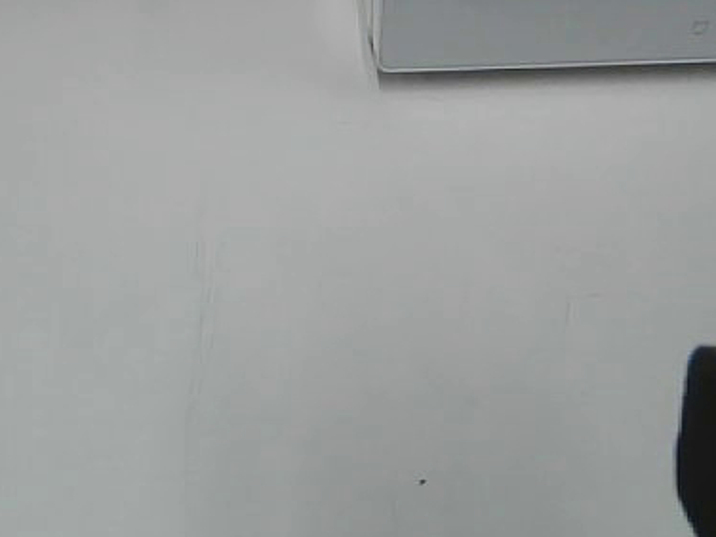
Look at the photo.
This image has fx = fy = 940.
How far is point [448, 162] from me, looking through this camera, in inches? Roughly 19.7in.
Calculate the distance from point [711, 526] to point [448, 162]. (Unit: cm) My estimate is 39.1cm.
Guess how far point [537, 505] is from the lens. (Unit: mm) That's 387mm.
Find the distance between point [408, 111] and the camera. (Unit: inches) Around 20.7in.
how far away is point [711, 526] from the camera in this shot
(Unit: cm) It's about 12.0cm away.
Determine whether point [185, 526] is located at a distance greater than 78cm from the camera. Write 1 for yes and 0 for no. 0
